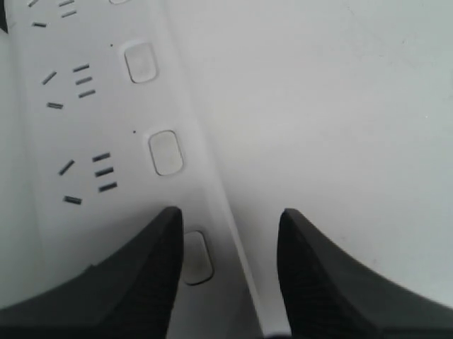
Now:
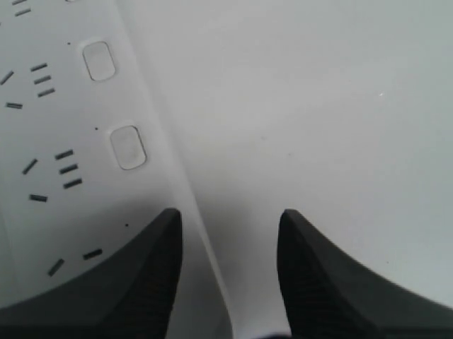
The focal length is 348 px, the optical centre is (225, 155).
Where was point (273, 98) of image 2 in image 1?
[361, 189]
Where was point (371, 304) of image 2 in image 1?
on the gripper
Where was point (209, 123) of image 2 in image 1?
hidden
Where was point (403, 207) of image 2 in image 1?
out of view
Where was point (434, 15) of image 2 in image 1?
out of view
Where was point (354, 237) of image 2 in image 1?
out of view
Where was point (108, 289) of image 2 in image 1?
on the gripper
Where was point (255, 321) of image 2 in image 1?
out of view
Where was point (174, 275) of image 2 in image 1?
on the gripper
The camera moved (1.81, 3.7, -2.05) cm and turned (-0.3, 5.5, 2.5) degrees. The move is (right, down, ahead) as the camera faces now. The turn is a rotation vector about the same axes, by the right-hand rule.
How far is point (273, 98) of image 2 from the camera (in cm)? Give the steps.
In image 1: (361, 189)
Lens distortion: small
Without the rotation = (361, 189) rotated by (0.3, -5.5, -2.5) degrees = (325, 181)
Disparity in y = 181 - 98 = 83 px
Pixels from centre = 181 - 155 = 26 px
Depth = (focal length * move down - pixels from centre * move ahead) / disparity = (348 * 3.7 - 26 * (-2.05)) / 83 = (1287.6 - (-53.3)) / 83 = 1340.9 / 83 = 16.2 cm
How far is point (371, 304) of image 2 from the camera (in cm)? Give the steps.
In image 1: it moves with the camera, so can't triangulate
Depth by eye ~ 6.2 cm
